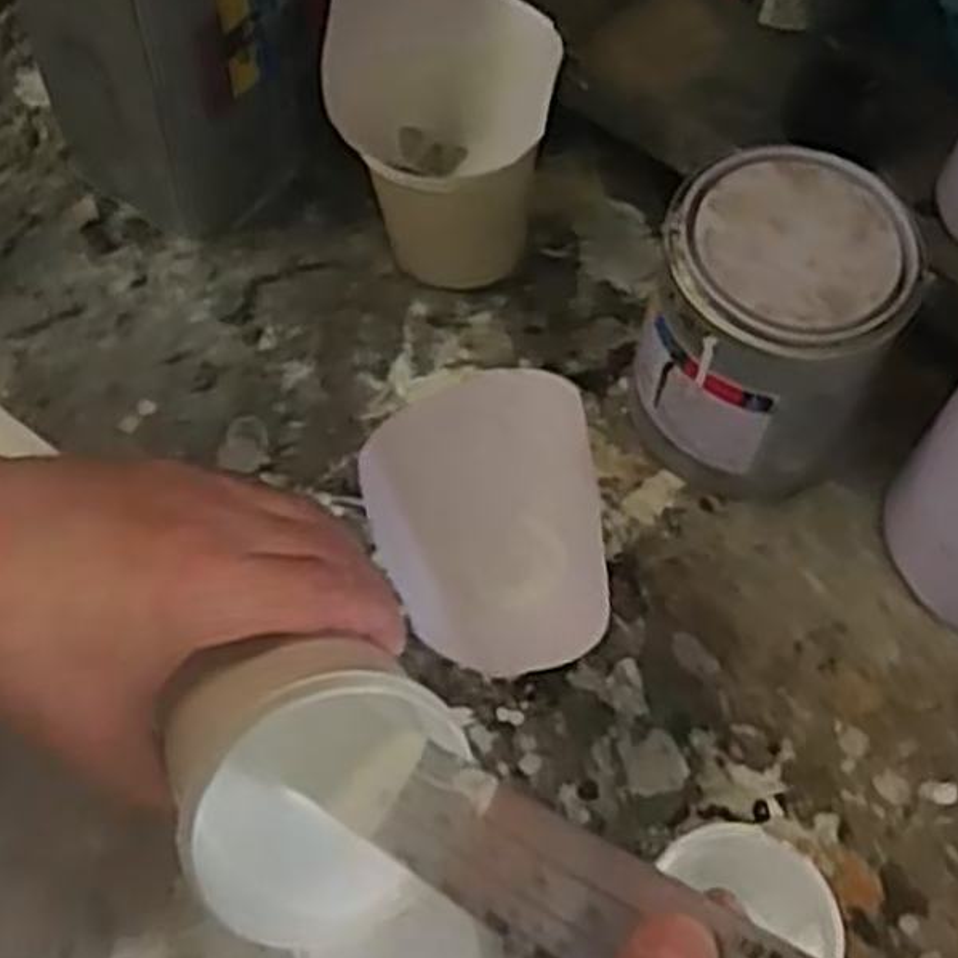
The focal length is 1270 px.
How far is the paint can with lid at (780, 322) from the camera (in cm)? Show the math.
Edge pixels: (778, 145), (778, 498)
Real span ≈ 16.3 cm
Span in pixels = 498 − 145 = 353 px
Distance from the camera = focal length × real span / span in pixels = 1270 × 16.3 / 353 = 58.6 cm
